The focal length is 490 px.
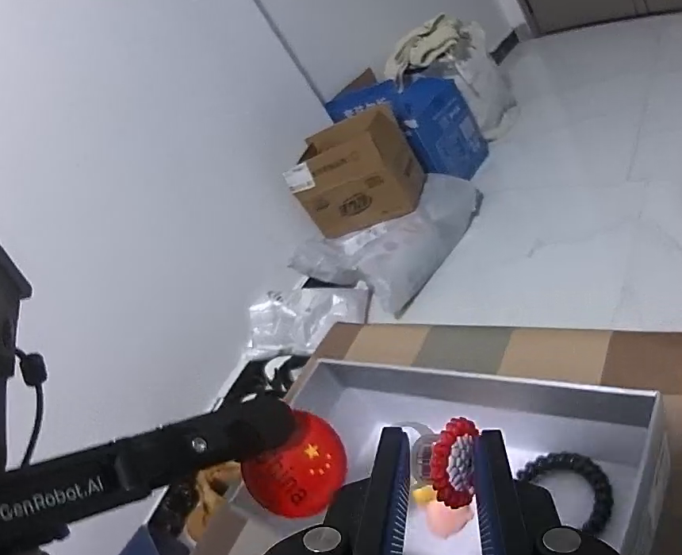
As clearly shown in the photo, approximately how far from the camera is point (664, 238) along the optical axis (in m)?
0.788

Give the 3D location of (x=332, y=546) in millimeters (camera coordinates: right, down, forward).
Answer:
(-3, 45, 75)

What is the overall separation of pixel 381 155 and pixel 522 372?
0.863 meters

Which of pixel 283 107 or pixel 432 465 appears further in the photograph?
pixel 283 107

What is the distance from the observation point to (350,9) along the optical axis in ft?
4.655

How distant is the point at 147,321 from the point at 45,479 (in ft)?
3.223

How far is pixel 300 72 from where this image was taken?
1288 millimetres

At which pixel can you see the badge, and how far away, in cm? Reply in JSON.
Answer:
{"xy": [296, 474], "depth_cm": 18.4}

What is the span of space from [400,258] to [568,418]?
88.6cm

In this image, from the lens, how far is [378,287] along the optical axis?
1.060 meters

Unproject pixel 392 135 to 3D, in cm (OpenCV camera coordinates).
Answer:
(11.2, -33.7, 112.4)

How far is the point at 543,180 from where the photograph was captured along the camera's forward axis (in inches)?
45.59

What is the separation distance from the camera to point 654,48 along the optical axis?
55.59 inches

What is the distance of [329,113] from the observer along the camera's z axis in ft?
4.428

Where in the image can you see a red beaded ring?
(456, 462)

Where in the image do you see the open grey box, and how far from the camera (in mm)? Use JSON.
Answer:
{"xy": [494, 391], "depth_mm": 195}

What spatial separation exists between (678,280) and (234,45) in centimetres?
114.0

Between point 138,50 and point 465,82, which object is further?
point 465,82

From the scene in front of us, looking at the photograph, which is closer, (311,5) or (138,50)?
(138,50)

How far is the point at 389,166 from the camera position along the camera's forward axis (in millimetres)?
1076

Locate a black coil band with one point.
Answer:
(577, 486)
